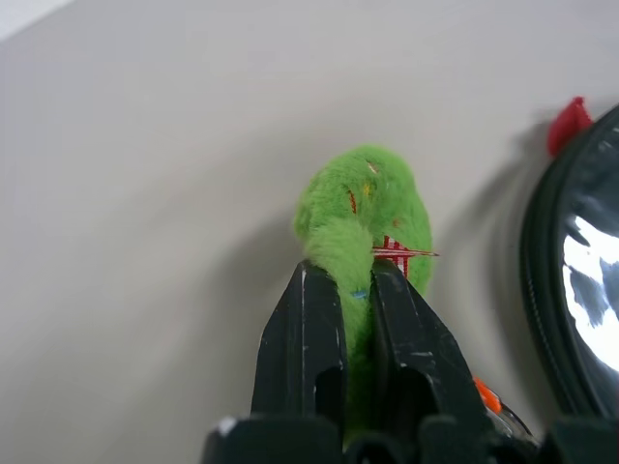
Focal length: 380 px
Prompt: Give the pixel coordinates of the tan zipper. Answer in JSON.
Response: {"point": null}

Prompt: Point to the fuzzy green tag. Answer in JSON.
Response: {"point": [363, 207]}

